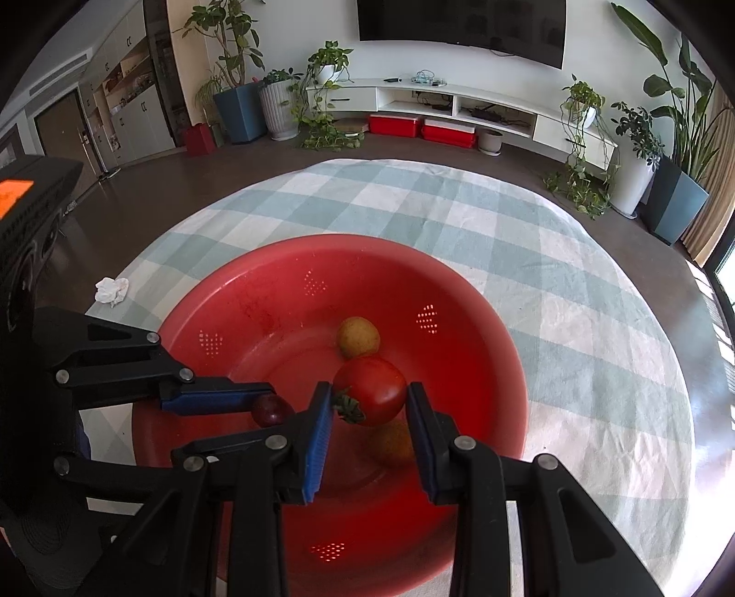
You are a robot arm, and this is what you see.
> For my lab report, what is the width of the red tomato near (x=368, y=388)? A rough figure will do.
3 centimeters
